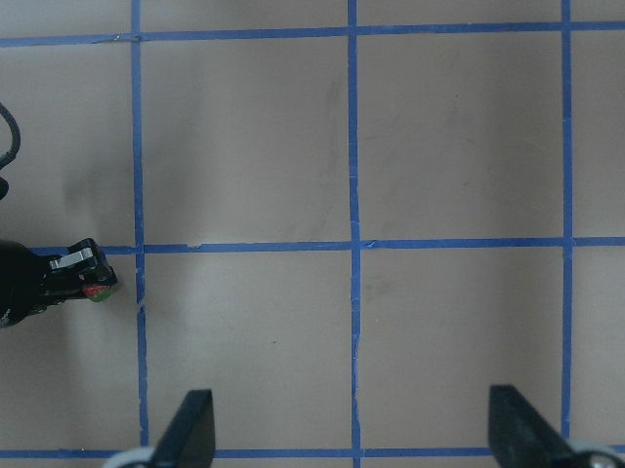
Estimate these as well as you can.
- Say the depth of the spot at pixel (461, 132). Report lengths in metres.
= 0.501
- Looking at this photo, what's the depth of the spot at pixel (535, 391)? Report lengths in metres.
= 0.508
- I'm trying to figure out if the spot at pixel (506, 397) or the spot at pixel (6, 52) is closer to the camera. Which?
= spot at pixel (506, 397)
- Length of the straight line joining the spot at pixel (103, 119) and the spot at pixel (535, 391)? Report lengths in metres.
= 0.574
